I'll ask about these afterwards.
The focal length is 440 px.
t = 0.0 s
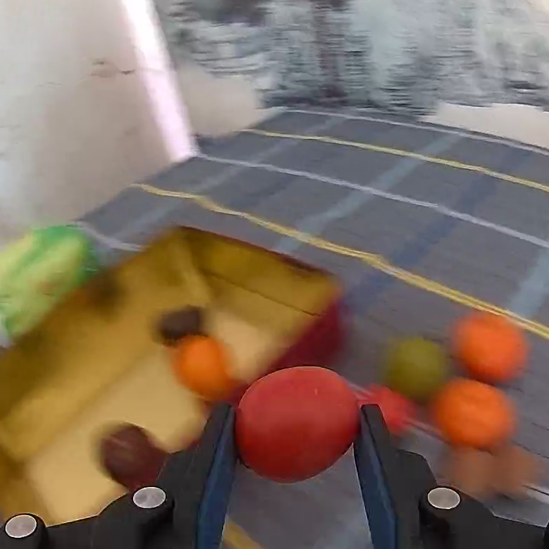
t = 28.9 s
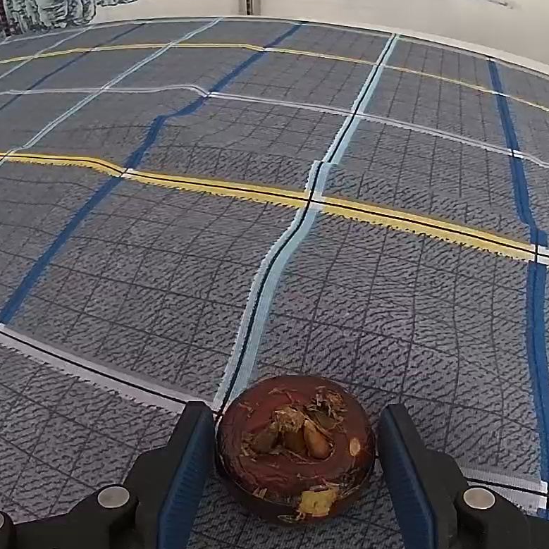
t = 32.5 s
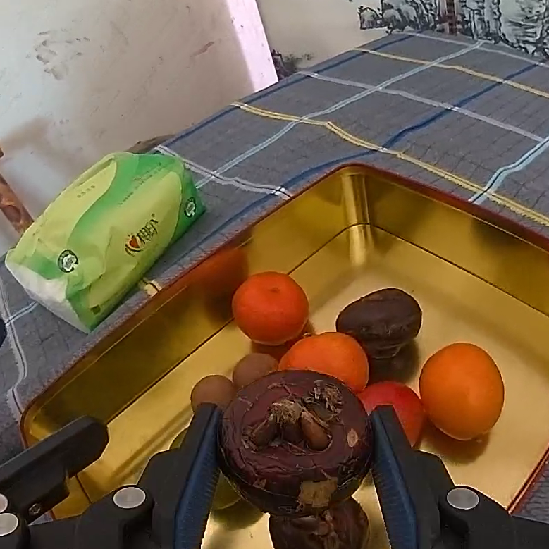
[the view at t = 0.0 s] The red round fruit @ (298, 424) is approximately 3.2 cm in width.
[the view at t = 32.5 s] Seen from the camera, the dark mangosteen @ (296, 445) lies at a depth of 10.5 cm.
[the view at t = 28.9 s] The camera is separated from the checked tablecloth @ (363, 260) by 17.4 cm.
